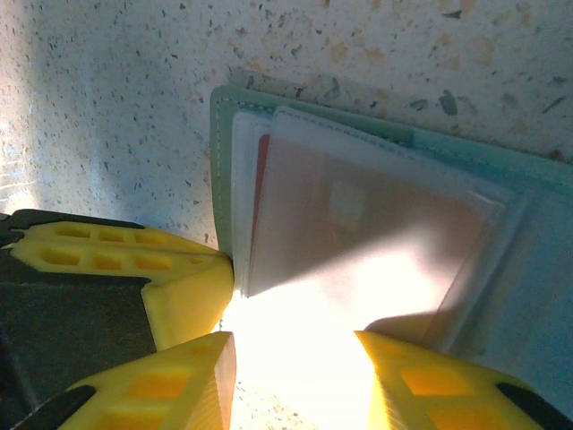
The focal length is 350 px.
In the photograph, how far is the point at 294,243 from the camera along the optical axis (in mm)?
94

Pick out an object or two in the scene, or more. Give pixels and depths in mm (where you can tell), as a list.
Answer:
- red credit card [260,171]: 94 mm
- clear sleeve [358,225]

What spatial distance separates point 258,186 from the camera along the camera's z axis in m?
0.097

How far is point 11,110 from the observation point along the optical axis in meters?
0.226

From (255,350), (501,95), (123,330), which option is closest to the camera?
(501,95)

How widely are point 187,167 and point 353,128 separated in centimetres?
7.5

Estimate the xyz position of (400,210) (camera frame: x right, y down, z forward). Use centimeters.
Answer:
(2.3, -0.2, 7.2)

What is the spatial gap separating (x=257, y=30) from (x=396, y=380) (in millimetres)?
90

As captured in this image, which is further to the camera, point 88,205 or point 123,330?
point 88,205

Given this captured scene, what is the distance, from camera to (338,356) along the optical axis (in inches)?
3.84

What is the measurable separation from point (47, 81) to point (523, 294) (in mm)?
222

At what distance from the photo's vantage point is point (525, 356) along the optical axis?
7.4 cm

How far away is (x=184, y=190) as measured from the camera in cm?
13.6

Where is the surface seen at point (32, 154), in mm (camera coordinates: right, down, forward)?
(-167, -42, 227)

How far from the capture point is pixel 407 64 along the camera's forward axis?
73mm

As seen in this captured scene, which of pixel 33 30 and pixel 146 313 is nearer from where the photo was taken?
pixel 146 313

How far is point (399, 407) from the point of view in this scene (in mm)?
57

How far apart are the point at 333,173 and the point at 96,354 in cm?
7.5
